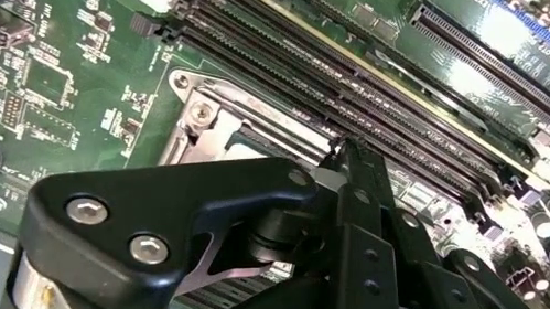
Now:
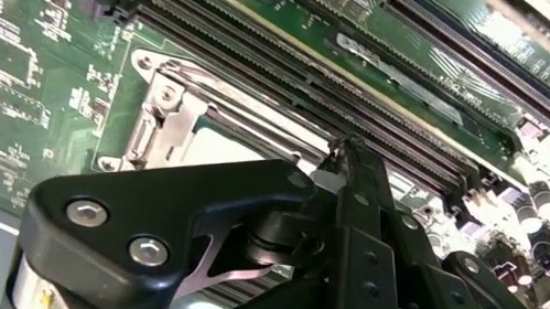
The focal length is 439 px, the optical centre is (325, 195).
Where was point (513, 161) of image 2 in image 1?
[533, 164]
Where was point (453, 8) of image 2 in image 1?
[474, 28]
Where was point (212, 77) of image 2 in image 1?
[246, 95]
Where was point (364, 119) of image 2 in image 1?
[390, 131]
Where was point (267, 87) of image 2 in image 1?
[300, 103]
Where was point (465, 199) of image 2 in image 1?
[487, 205]
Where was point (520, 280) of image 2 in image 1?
[537, 286]
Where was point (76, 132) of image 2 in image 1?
[105, 153]
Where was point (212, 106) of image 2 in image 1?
[246, 123]
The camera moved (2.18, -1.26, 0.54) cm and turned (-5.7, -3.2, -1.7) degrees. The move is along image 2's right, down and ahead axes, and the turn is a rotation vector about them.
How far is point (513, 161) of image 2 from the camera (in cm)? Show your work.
In image 1: (533, 164)
Lens distortion: small
Corrected for the turn = (533, 164) rotated by (5.7, 3.2, 1.7) degrees = (568, 125)
Parallax in x = 568 - 513 = 55 px
Pixels from centre = 568 - 325 = 243 px
Depth = (focal length * move right - pixels from centre * move ahead) / parallax = (439 * 2.18 - 243 * 0.54) / 55 = (957.02 - 131.22) / 55 = 825.8 / 55 = 15.0 cm
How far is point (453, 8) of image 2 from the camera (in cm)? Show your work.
In image 1: (474, 28)
Lens distortion: small
Corrected for the turn = (474, 28) rotated by (5.7, 3.2, 1.7) degrees = (515, -23)
Parallax in x = 515 - 453 = 62 px
Pixels from centre = 515 - 325 = 190 px
Depth = (focal length * move right - pixels from centre * move ahead) / parallax = (439 * 2.18 - 190 * 0.54) / 62 = (957.02 - 102.6) / 62 = 854.42 / 62 = 13.8 cm
